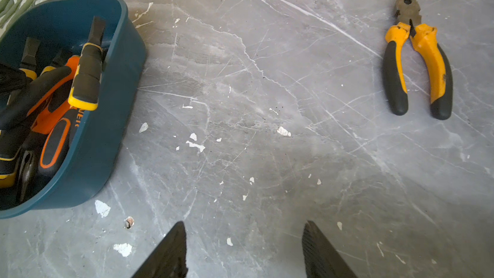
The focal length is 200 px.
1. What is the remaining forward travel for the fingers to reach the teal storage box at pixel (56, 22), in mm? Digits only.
238
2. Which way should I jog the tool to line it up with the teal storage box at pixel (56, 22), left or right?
left
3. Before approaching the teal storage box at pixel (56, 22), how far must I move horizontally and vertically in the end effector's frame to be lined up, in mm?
left by 256, up by 75
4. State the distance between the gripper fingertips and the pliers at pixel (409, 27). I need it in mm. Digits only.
276
